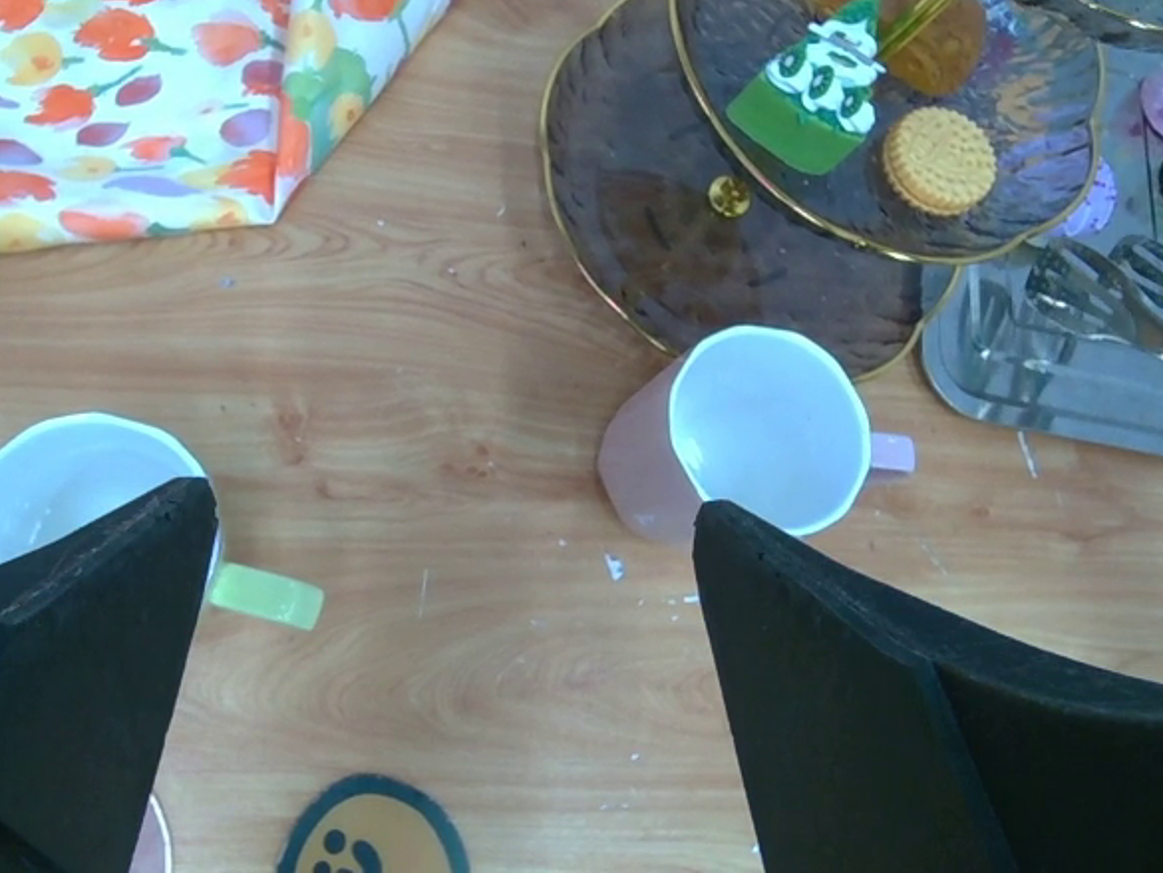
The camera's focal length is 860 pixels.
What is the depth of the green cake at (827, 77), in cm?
32.2
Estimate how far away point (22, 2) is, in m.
0.42
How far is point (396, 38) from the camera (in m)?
0.44
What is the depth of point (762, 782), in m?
0.11
